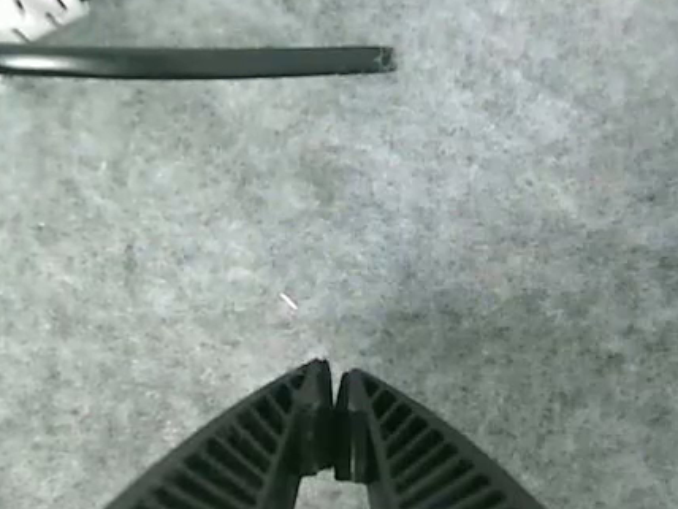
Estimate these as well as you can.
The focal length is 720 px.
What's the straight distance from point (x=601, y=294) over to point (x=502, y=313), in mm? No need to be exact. 20 mm
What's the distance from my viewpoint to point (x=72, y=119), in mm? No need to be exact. 165 mm
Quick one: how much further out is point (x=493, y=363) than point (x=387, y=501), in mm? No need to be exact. 48 mm
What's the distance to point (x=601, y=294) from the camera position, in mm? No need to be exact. 141 mm
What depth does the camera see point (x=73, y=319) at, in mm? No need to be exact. 159 mm
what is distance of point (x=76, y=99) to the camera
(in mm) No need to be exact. 165 mm
